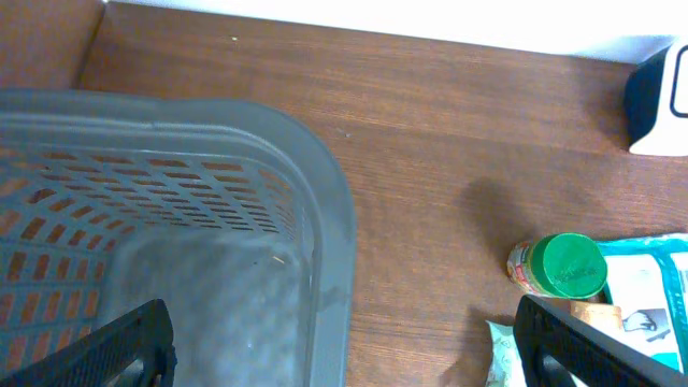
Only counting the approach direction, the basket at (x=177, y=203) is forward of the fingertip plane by 20.4 cm.
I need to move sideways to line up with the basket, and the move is 14.9 cm to the left.
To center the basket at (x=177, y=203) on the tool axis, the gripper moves 14.9 cm to the left and 7.2 cm down.
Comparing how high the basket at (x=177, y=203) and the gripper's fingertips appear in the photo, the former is higher.
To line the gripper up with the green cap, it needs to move 22.8 cm to the right.
